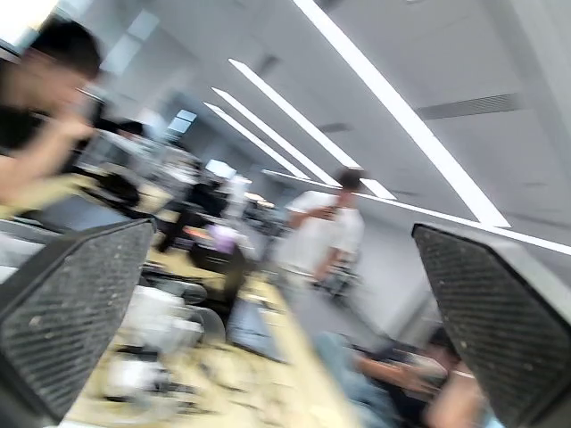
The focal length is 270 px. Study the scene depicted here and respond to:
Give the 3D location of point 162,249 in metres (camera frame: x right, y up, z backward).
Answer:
(-0.446, -0.095, -0.989)

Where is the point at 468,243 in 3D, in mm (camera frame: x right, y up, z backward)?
(44, -5, -65)

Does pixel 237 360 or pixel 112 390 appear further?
pixel 237 360

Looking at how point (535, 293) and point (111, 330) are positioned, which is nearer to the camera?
point (535, 293)

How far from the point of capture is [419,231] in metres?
0.089

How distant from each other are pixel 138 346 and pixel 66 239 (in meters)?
0.519

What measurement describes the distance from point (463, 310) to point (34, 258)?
9.9 centimetres

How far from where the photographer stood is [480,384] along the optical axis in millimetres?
61

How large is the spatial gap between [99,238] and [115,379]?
497mm

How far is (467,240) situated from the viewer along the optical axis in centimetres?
6.6

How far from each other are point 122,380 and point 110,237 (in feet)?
1.620

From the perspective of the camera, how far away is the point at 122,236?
7.5cm

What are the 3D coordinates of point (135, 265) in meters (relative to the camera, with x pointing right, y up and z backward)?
(-0.045, -0.013, -0.081)

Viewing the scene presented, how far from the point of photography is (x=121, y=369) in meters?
0.453

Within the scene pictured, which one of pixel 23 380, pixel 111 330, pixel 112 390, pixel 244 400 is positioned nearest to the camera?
pixel 23 380

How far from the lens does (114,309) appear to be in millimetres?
72

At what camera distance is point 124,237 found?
0.248ft

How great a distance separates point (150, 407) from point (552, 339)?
548 millimetres

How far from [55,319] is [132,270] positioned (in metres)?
0.027

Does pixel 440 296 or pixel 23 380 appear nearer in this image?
pixel 23 380

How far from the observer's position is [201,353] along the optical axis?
66.4cm

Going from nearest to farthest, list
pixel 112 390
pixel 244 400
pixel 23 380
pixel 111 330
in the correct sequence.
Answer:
pixel 23 380 → pixel 111 330 → pixel 112 390 → pixel 244 400

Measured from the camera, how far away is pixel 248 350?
80.7 cm
